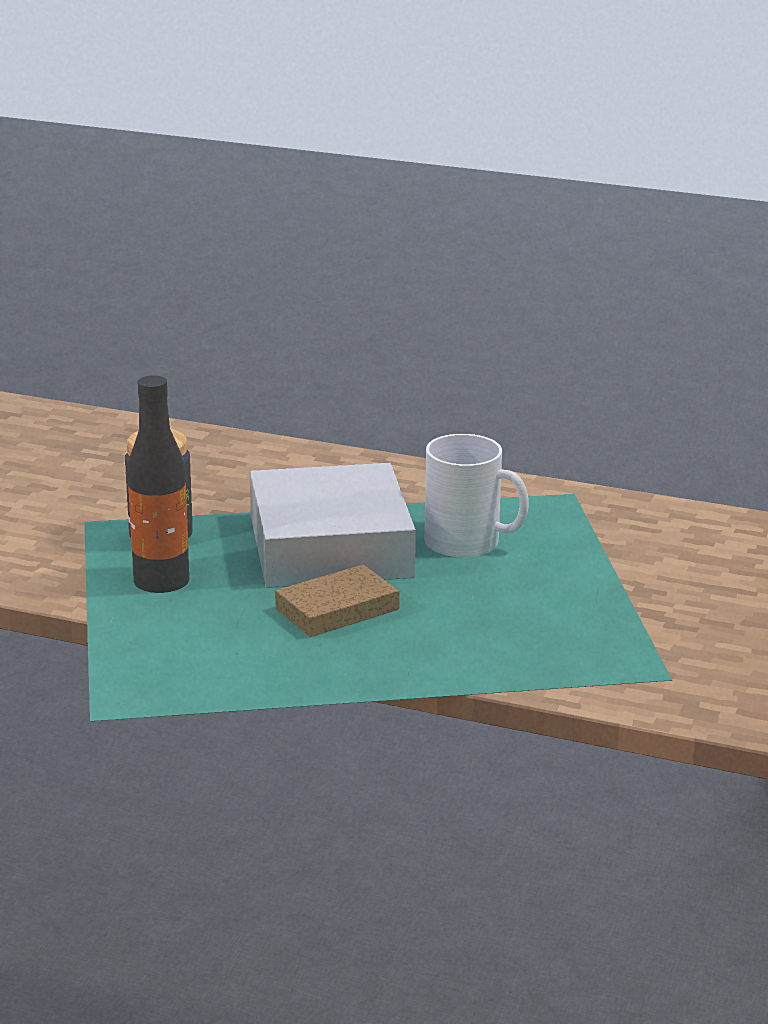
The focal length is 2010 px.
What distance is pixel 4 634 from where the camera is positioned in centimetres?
393.3

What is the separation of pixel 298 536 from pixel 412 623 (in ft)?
0.513

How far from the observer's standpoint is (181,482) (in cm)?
209.7

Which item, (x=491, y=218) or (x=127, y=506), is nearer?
(x=127, y=506)

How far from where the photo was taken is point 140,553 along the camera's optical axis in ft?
6.961

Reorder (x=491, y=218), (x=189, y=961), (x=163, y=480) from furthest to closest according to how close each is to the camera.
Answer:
(x=491, y=218) → (x=189, y=961) → (x=163, y=480)

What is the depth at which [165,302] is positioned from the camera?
219.79 inches

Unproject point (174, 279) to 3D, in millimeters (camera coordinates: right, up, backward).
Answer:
(-599, 665, -5750)

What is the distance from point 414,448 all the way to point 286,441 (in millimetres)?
2250

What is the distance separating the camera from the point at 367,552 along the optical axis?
7.048 ft

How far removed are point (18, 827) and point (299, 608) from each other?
1464mm

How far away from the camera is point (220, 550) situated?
7.299 feet

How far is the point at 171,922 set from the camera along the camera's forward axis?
313.7cm

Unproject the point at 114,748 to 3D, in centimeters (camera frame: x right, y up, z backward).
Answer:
(-47.9, -42.0, -357.5)

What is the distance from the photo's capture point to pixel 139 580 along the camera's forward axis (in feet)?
7.019

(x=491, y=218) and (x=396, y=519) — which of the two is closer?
(x=396, y=519)

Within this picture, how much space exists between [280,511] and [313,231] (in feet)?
13.303
